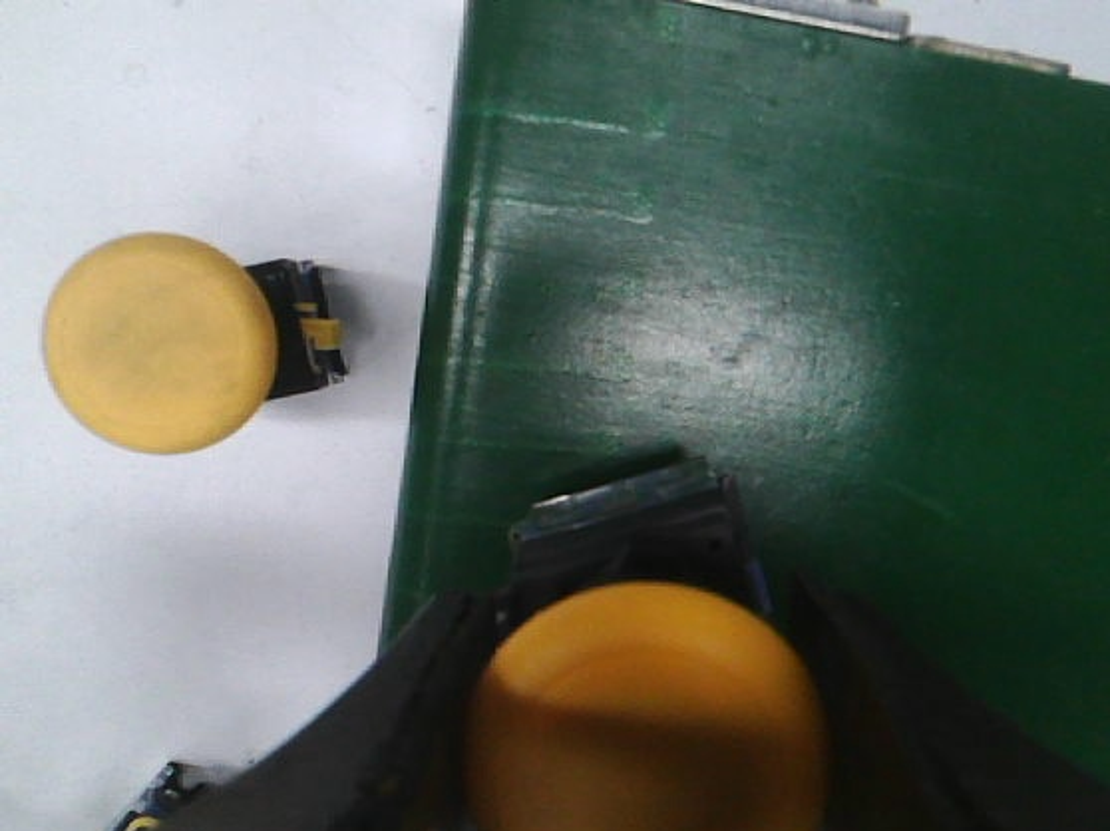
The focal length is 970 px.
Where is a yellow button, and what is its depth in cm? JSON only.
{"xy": [162, 342], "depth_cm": 16.9}
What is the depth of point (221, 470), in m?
0.24
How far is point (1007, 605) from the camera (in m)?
0.20
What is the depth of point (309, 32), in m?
0.24
